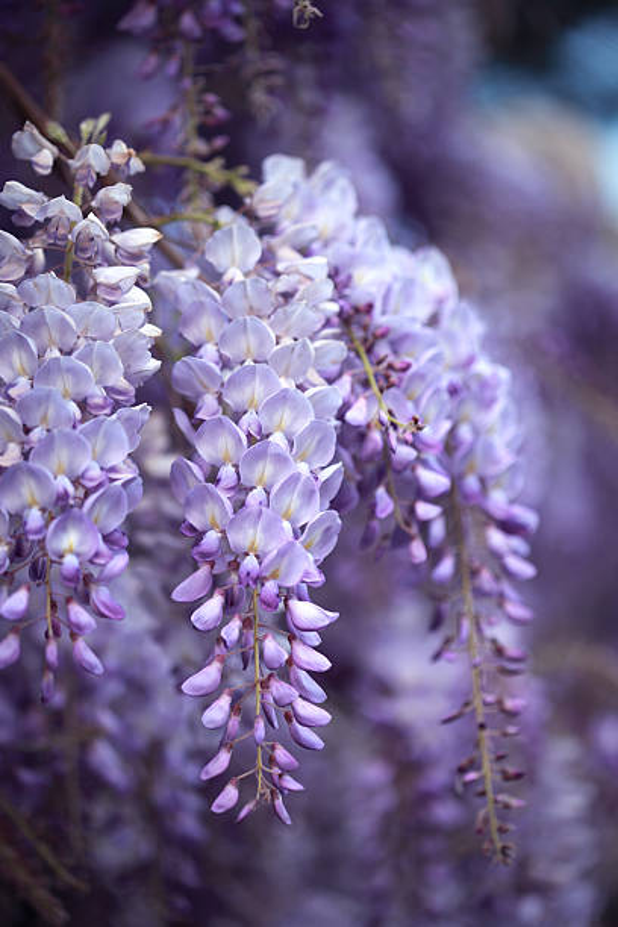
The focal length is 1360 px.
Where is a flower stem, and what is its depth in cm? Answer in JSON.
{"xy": [476, 683], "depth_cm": 46.7}
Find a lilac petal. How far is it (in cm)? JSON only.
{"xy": [256, 530], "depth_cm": 40.0}
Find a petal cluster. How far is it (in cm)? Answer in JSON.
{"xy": [259, 496], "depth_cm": 40.5}
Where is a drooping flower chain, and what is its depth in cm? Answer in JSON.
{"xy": [423, 441], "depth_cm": 45.9}
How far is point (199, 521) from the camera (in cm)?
41.1
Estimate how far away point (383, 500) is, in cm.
45.7
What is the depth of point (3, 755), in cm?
59.8
